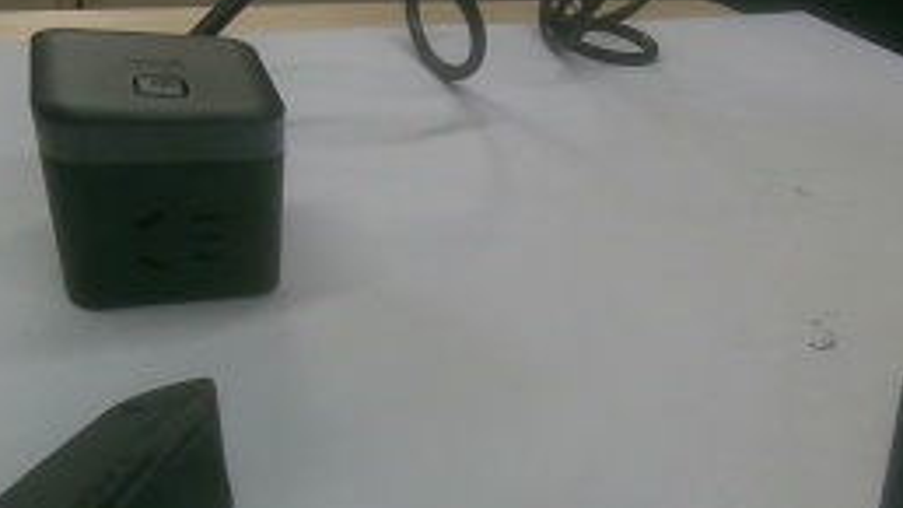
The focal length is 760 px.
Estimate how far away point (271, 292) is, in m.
0.234
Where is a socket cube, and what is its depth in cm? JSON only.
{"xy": [159, 162], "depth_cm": 19.1}
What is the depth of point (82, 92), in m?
0.185
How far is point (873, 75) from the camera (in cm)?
55.3
